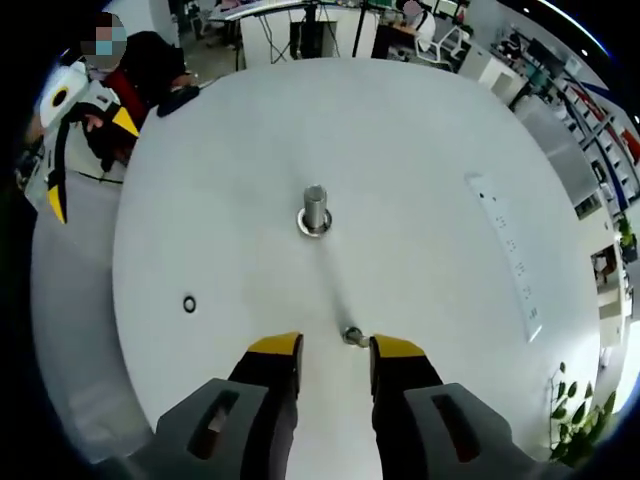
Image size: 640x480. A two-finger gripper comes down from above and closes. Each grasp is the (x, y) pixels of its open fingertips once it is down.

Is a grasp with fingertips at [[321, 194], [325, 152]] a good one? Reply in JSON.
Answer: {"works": false, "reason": "misses"}

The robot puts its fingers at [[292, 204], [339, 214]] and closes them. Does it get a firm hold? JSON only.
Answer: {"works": true}

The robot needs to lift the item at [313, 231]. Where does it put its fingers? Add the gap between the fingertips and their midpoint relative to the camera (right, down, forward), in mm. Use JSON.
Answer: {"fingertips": [[293, 210], [337, 211]], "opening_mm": 41, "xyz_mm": [-11, -31, 194]}

